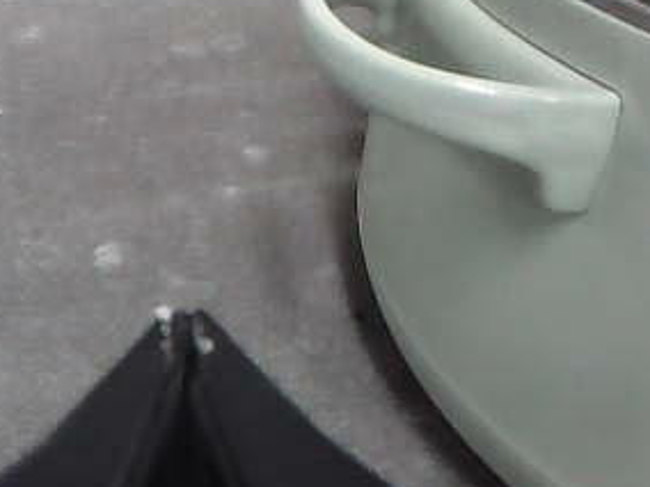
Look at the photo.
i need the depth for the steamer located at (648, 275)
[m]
0.190
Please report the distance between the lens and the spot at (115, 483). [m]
0.089
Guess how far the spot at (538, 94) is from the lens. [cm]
17.9
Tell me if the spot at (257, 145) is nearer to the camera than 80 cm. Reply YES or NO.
YES
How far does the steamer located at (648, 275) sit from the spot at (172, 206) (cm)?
18.8
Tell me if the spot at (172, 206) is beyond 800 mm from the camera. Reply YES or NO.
NO
